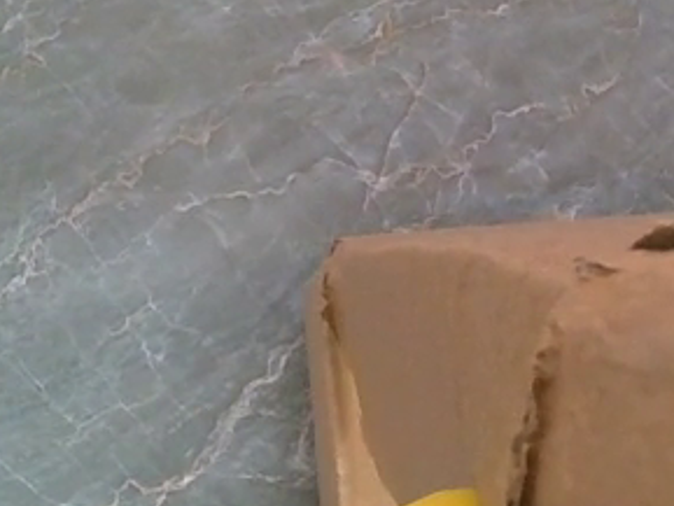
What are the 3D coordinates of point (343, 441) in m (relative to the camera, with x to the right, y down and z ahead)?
(0.003, 0.049, 0.246)

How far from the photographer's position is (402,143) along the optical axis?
0.935 feet

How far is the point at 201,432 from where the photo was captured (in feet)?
0.83

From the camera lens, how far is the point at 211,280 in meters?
0.27

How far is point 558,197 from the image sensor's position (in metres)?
0.29

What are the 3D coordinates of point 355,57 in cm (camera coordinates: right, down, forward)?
(0.6, -6.2, 29.2)

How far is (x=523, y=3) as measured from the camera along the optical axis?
0.31 m

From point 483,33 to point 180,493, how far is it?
0.17m

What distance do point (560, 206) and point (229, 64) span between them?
112 millimetres

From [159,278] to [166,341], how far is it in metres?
0.02

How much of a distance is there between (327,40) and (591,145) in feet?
0.30

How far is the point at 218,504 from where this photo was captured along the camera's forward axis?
9.79 inches

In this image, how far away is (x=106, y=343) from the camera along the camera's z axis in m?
0.26

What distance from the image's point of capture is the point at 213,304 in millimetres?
264

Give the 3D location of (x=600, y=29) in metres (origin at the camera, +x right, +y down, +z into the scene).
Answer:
(0.091, -0.078, 0.307)

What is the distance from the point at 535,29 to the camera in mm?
303

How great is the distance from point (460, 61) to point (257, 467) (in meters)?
0.14

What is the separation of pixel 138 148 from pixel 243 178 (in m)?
0.03
